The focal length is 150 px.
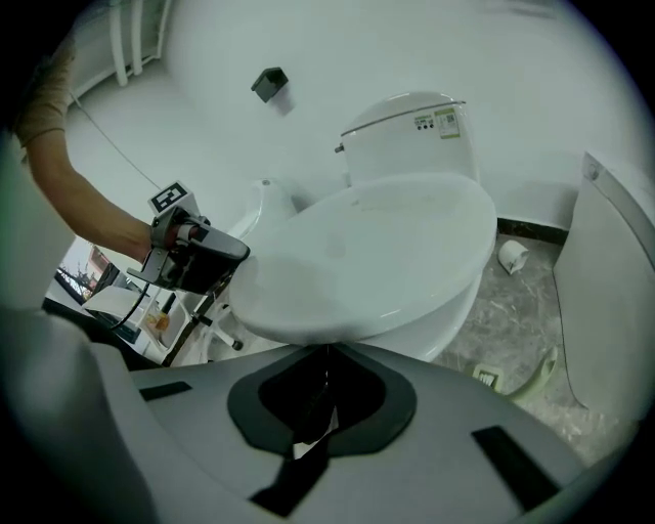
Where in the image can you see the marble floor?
(533, 303)

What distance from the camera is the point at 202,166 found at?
112.0cm

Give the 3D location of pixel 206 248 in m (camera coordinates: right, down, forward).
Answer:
(-0.153, -0.020, 0.165)

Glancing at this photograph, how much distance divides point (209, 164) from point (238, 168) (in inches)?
12.22

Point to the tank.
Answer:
[409,123]

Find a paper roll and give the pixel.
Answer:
(512, 255)

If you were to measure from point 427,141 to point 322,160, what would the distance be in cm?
71.1

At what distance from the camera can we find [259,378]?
0.184 ft

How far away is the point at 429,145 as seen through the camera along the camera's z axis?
0.297 meters

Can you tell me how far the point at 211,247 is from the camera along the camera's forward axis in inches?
6.61

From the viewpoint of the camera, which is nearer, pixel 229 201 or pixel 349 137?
pixel 349 137

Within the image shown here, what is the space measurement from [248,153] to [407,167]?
4.465ft

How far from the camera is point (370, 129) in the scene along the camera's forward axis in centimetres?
35.1

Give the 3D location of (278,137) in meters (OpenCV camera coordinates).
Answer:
(-0.330, -0.854, 0.846)

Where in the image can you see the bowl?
(455, 307)

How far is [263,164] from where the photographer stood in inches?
44.47

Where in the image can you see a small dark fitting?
[268,81]

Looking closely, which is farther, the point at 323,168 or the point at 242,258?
the point at 323,168

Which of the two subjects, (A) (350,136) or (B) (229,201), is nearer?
(A) (350,136)

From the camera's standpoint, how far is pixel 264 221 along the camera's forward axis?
3.042ft

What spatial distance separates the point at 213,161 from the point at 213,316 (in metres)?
1.485

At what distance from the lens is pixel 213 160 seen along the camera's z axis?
117.6 cm
